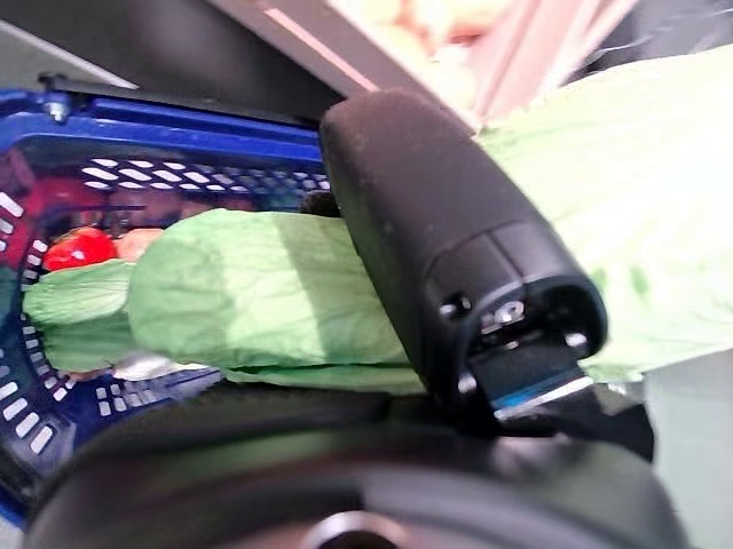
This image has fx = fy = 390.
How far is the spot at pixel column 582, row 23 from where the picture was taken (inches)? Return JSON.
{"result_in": 10.5}
